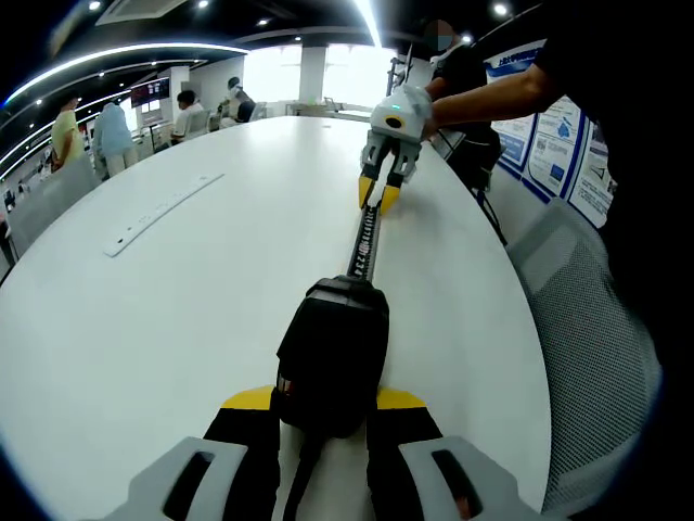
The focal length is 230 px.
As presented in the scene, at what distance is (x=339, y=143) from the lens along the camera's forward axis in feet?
2.175

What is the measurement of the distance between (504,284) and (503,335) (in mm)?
86

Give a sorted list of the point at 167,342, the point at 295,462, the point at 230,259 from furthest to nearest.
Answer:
the point at 230,259 → the point at 167,342 → the point at 295,462

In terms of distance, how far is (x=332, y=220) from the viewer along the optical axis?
0.304 meters

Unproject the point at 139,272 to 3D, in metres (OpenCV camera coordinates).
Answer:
(-0.248, -0.002, 0.211)

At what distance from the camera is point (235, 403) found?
0.083m

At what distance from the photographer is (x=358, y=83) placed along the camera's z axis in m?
3.341

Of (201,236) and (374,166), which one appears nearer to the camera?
(201,236)

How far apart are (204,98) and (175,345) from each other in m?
6.482

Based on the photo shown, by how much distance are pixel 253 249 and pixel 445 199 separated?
36.8 centimetres

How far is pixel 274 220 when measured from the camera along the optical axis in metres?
0.296

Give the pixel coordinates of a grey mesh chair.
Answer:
[586,315]

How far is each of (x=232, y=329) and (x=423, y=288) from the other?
188 millimetres

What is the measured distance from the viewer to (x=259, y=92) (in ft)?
12.024

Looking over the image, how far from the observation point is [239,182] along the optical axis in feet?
1.282

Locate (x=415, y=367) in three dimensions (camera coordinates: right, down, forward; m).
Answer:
(0.063, 0.074, 0.165)

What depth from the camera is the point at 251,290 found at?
209 millimetres

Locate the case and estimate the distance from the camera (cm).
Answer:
[333,352], 8.9 cm

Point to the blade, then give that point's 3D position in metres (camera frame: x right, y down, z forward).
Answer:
(367,240), at (0.037, -0.041, 0.271)

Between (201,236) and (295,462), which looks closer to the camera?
(295,462)
